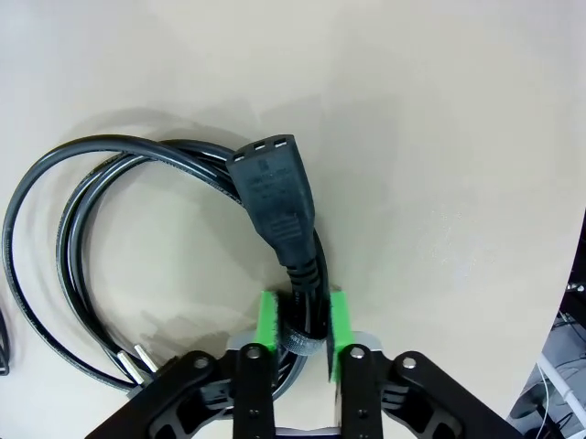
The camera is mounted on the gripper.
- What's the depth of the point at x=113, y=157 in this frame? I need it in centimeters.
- About 12.4cm from the camera.
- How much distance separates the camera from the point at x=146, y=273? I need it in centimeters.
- Approximately 15.0cm.
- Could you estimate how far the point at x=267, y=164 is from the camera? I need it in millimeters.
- The camera is 101mm from the point at x=267, y=164.
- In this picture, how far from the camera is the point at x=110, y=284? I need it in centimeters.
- It's 15.3cm away.
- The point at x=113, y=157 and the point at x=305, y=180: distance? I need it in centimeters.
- Best guess: 8.3cm.
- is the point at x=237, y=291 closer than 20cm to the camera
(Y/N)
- Y.
